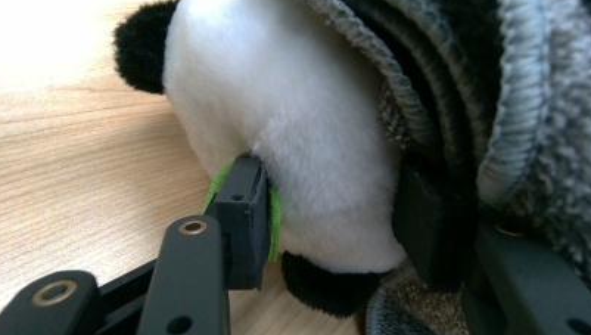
From the viewpoint, the point at (95, 124) is farther than the point at (11, 309) by approximately 9.1 cm.
The distance between the lens and the grey cloth located at (546, 104) is 7.0 cm.
Judging by eye, the point at (550, 236) is 6.4 cm from the camera.
